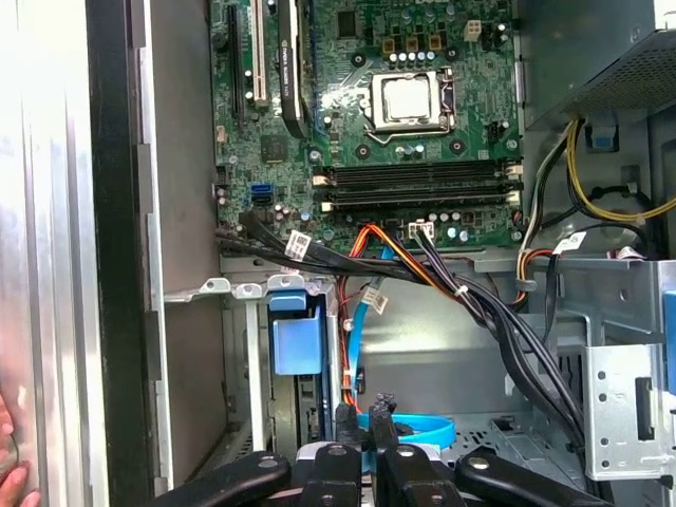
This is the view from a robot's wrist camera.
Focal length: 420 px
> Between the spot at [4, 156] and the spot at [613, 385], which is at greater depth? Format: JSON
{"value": "spot at [4, 156]"}
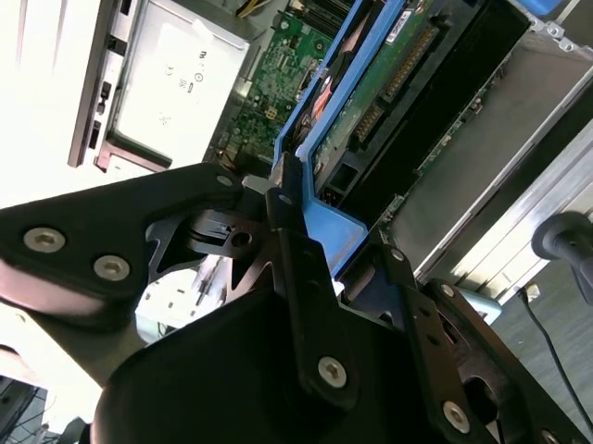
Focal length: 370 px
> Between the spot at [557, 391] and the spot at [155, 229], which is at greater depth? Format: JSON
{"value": "spot at [557, 391]"}
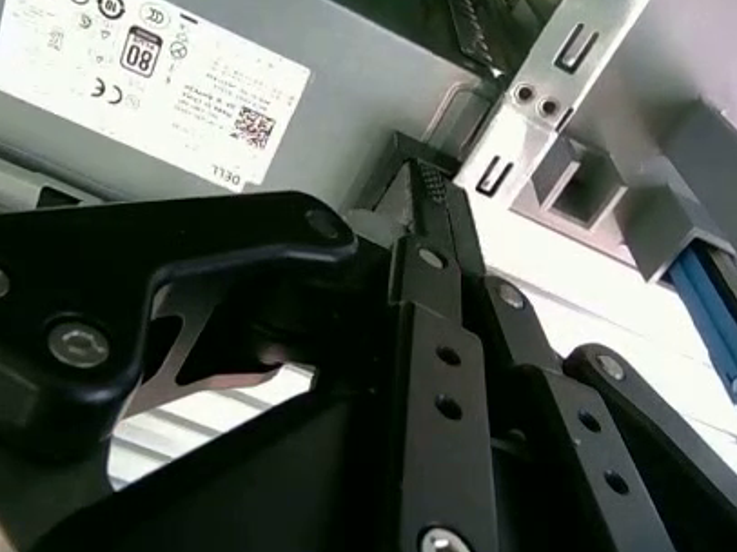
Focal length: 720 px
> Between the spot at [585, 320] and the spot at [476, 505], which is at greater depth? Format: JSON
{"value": "spot at [585, 320]"}
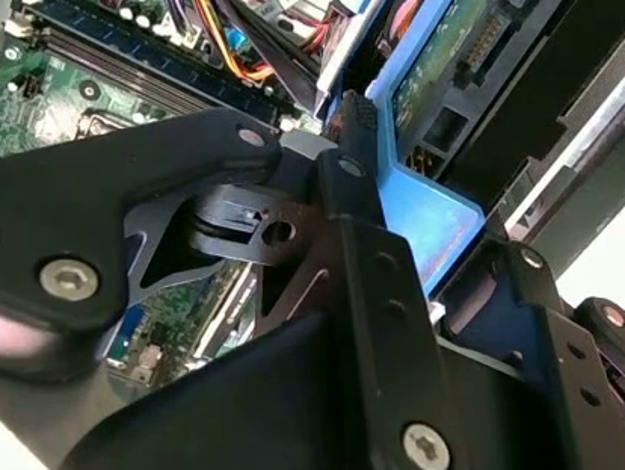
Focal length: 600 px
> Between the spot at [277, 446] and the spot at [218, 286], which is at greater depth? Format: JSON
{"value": "spot at [218, 286]"}
